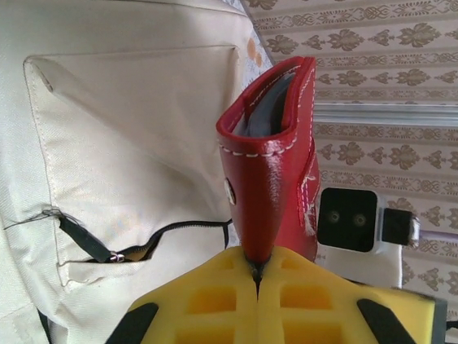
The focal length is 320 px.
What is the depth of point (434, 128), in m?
0.809
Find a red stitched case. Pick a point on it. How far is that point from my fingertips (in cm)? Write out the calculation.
Where the fingertips would meet: at (257, 265), depth ≈ 9.4 cm
Red stitched case: at (272, 184), depth ≈ 7.2 cm
Forward = object depth - fingertip depth = 7.2 - 9.4 = -2.2 cm
Right of the fingertips ≈ 0.3 cm
Down from the fingertips ≈ -2.6 cm
Distance = √(forward² + right² + down²) = √((-2.2)² + 0.3² + (-2.6)²) = 3.4 cm
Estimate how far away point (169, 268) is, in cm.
30.5
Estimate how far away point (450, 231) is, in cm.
70.8
